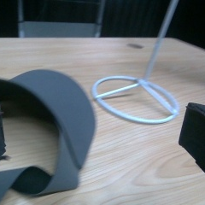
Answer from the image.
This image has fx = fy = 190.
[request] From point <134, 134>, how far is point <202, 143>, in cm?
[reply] 15.8 centimetres.
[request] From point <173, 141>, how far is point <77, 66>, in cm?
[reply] 23.7 centimetres.
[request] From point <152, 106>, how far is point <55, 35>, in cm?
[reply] 166.7 centimetres.
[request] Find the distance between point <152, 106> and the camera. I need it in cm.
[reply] 30.9 centimetres.
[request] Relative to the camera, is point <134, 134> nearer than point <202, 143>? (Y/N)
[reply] N.
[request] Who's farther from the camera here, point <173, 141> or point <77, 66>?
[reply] Point <77, 66>.
